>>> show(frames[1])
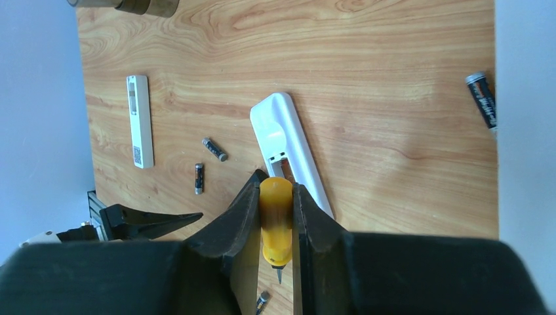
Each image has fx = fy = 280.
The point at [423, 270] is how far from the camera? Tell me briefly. Depth: 3.2 centimetres.
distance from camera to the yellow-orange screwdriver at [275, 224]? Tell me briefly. Around 13.5 centimetres.
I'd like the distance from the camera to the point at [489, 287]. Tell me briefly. About 3.0 centimetres from the camera.
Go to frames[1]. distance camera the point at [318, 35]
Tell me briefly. 23.5 centimetres or so.
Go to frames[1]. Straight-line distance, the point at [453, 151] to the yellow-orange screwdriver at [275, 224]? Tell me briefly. Around 13.0 centimetres.
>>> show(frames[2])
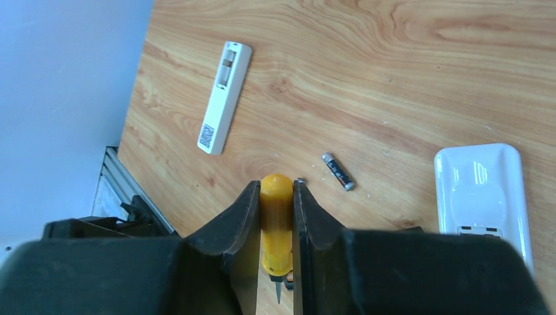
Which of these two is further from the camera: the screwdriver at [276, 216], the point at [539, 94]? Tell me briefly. It would be the point at [539, 94].
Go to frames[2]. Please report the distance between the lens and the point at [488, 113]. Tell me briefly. The point at [488, 113] sits about 19.9 centimetres away.
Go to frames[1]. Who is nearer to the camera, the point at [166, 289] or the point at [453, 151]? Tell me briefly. The point at [166, 289] is closer.
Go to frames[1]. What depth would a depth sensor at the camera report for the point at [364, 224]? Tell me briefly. It's about 23.1 centimetres away.
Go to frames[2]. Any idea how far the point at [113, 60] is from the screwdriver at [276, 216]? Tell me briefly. Best guess: 63.0 centimetres.
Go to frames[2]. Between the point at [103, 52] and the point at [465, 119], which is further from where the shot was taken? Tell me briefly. It's the point at [103, 52].
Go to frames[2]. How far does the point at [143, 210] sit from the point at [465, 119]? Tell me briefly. About 51.0 centimetres.
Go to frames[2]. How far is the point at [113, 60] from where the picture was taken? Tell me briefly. The camera is 60.3 centimetres from the point at [113, 60].
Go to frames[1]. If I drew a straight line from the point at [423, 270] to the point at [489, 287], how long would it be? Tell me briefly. My estimate is 0.7 centimetres.
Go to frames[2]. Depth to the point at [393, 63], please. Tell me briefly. Around 24.5 centimetres.
